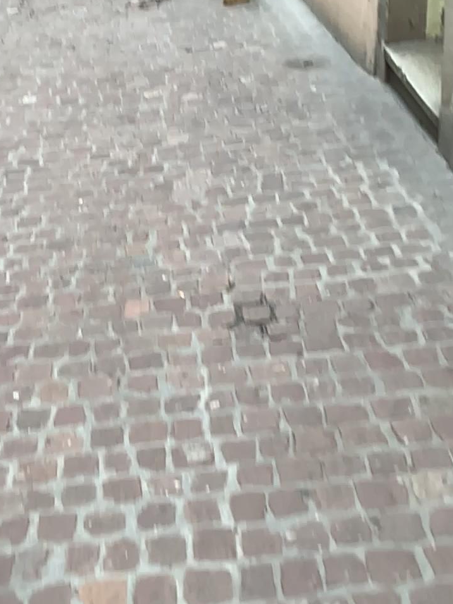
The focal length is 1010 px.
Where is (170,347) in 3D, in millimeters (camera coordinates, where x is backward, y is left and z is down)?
(-2873, 158, 128)

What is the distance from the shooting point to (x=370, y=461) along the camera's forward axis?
7.79 feet

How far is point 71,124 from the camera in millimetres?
4570

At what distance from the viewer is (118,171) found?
4.02m

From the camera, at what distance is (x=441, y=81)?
3.95 m

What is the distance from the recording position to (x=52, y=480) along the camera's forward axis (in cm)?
239

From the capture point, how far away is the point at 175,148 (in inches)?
166

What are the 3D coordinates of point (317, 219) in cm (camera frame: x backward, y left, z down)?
(-353, -32, -29)

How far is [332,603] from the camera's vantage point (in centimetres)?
201

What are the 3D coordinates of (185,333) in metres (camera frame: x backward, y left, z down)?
(-2.93, 0.12, 0.09)

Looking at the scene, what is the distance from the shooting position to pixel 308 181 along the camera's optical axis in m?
3.83

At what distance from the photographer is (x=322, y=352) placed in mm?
2799

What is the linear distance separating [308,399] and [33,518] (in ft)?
2.47
